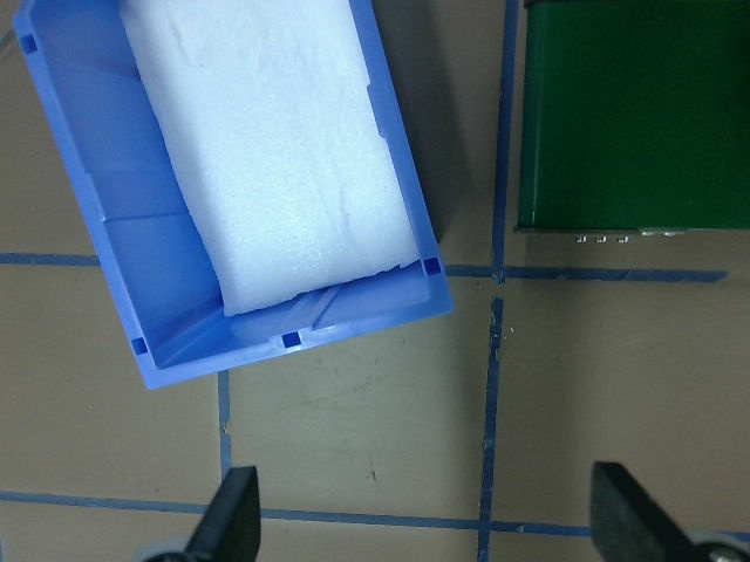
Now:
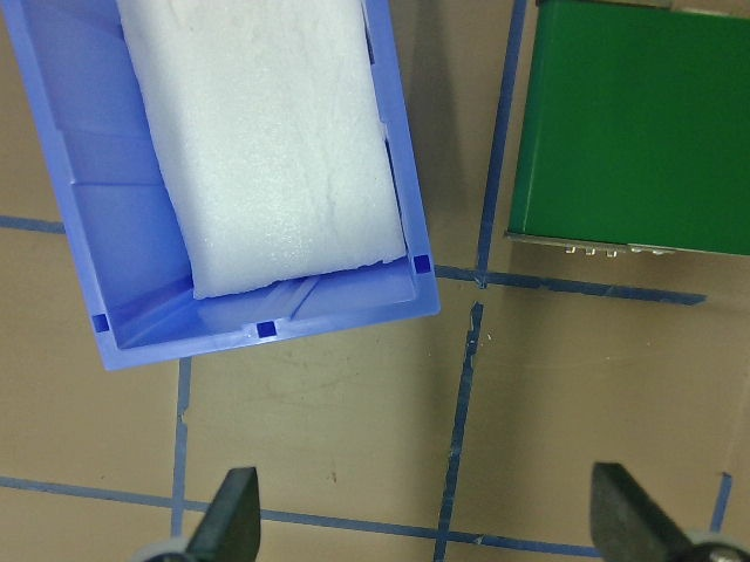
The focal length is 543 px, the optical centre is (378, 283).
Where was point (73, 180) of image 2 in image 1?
[103, 218]
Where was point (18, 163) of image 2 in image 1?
[56, 204]
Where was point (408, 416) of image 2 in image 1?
[439, 412]
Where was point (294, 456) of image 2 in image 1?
[333, 458]
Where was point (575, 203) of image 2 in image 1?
[581, 193]
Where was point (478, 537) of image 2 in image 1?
[521, 526]
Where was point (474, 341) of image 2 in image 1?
[497, 335]
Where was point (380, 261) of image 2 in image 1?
[397, 266]
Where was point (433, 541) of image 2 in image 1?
[475, 532]
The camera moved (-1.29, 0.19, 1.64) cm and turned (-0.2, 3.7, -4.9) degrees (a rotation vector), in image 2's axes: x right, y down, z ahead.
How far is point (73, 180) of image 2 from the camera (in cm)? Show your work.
Same point in image 1: (103, 218)
Lens distortion: small
Corrected for the turn = (103, 218) rotated by (0.2, -3.7, 4.9) degrees = (64, 188)
Disparity in x = 64 - 73 = -9 px, too small to triangulate
Depth by eye ≈ 30.8 cm
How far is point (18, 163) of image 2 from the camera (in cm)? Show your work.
Same point in image 1: (56, 204)
Lens distortion: small
Corrected for the turn = (56, 204) rotated by (0.2, -3.7, 4.9) degrees = (15, 169)
Disparity in y = 169 - 163 = 6 px, too small to triangulate
Depth by eye ≈ 43.9 cm
